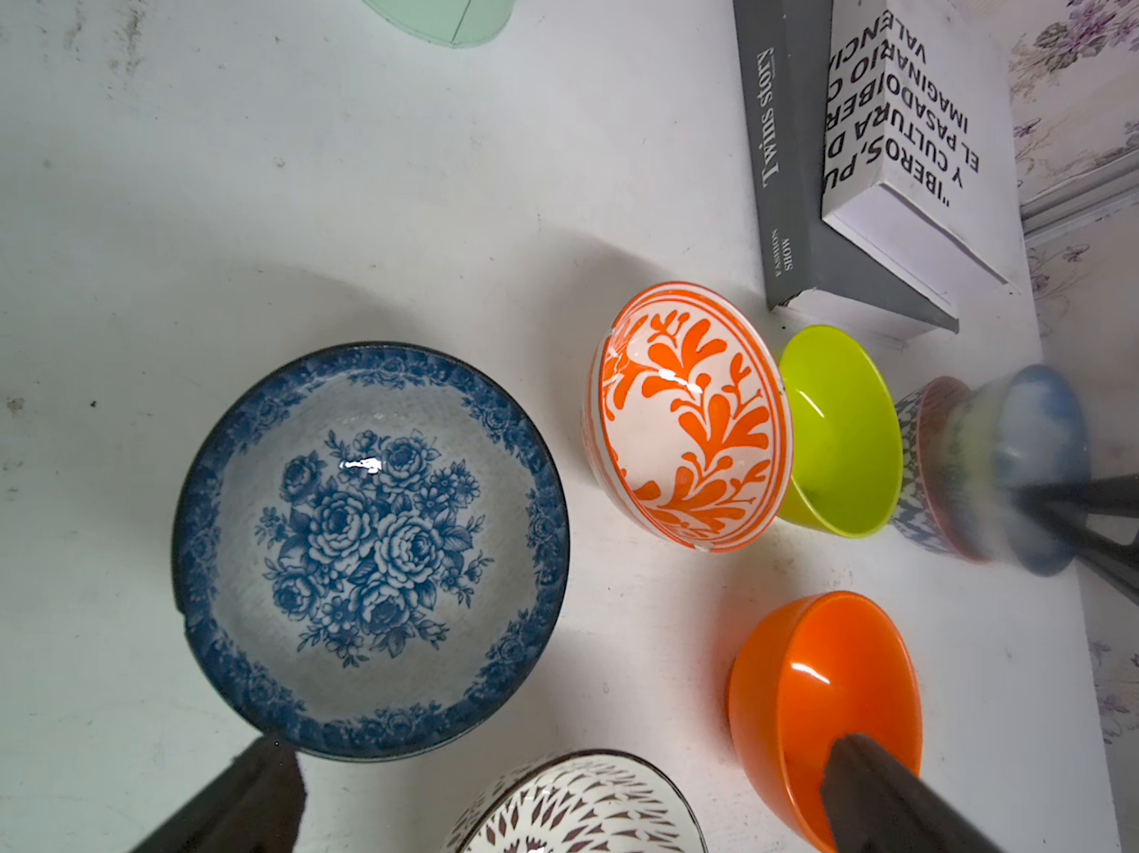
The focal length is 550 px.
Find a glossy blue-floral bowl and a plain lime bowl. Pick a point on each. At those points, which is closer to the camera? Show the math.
Glossy blue-floral bowl: pixel (371, 530), depth ~ 21.2 cm
Plain lime bowl: pixel (847, 475), depth ~ 34.2 cm
Comparison: 21.2 < 34.2
Answer: glossy blue-floral bowl
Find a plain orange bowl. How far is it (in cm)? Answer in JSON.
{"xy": [825, 673], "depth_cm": 30.6}
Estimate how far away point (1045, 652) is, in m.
0.496
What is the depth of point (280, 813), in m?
0.089
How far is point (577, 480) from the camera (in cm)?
27.4
